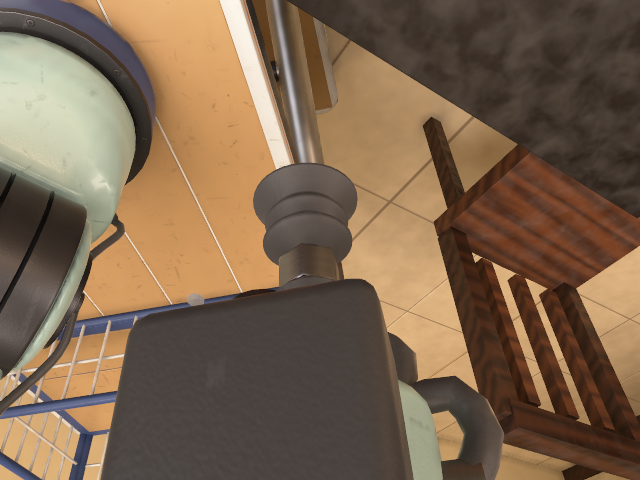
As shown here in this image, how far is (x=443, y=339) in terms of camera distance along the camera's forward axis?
8.280 ft

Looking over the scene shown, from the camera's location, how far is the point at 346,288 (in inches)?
2.60

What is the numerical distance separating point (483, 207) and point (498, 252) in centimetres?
17.5

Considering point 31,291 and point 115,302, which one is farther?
point 115,302

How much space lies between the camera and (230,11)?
1.414 feet

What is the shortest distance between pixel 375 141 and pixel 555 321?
0.725m

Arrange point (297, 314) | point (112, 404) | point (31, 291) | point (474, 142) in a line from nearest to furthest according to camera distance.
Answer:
point (297, 314)
point (31, 291)
point (112, 404)
point (474, 142)

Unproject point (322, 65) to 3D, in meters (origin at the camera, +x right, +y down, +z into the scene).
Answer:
(0.006, -0.425, 1.373)

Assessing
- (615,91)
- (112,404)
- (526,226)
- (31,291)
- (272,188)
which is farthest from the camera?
(526,226)

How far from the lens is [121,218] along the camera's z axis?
22.76 inches

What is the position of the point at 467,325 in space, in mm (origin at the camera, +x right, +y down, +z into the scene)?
(310, 180, 1187)

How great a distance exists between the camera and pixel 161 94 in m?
0.478

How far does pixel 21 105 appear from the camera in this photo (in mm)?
366

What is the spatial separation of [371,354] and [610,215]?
1472 millimetres

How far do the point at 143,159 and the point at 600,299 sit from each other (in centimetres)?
232.6

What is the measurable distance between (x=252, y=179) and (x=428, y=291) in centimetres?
180.9

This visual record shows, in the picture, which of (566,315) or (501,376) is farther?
(566,315)

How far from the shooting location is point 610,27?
0.679 m

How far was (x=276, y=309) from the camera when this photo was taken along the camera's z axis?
0.066 meters

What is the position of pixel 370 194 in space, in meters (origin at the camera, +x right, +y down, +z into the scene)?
(0.168, -0.151, 1.875)

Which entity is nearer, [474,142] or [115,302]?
[115,302]

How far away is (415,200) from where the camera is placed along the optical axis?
1904 millimetres

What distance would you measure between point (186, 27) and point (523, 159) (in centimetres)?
95.2
